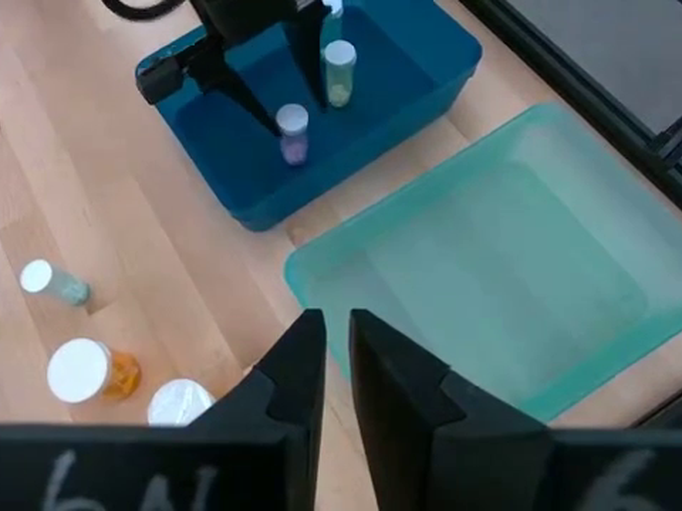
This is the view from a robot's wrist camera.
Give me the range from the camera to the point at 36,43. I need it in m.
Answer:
0.490 m
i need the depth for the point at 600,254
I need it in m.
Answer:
0.400 m
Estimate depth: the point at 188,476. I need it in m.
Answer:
0.034 m
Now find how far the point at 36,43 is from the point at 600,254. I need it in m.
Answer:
0.617 m
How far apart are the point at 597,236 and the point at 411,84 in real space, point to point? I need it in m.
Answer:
0.218 m
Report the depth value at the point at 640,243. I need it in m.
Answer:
0.400 m
